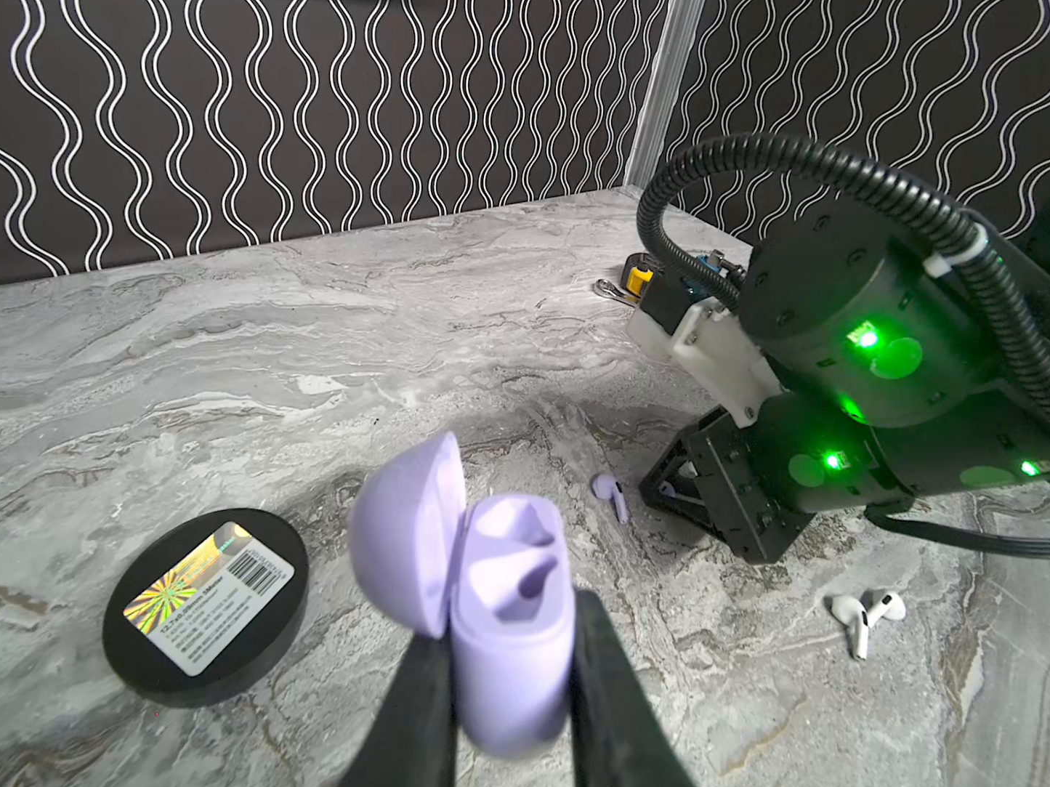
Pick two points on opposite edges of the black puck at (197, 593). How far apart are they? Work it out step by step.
True span ≈ 8.3 cm
Opposite edges: (150, 546), (271, 667)
Apparent span = √((271 - 150)² + (667 - 546)²) = 171 px
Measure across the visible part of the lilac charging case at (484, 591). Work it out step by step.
True span ≈ 2.7 cm
Opposite edges: (424, 635), (563, 534)
Apparent span = √((563 - 424)² + (635 - 534)²) = 172 px
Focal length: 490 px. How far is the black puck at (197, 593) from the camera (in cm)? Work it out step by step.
Depth = focal length · true span / apparent span = 490 · 8.3 / 171 = 23.8 cm
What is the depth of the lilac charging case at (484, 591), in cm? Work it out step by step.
Depth = focal length · true span / apparent span = 490 · 2.7 / 172 = 7.7 cm
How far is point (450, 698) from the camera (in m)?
0.067
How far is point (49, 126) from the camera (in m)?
0.402
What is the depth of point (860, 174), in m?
0.134
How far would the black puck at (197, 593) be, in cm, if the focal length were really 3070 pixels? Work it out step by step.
Depth = focal length · true span / apparent span = 3070 · 8.3 / 171 = 149.0 cm
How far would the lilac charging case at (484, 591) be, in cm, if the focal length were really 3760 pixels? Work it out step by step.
Depth = focal length · true span / apparent span = 3760 · 2.7 / 172 = 59.0 cm
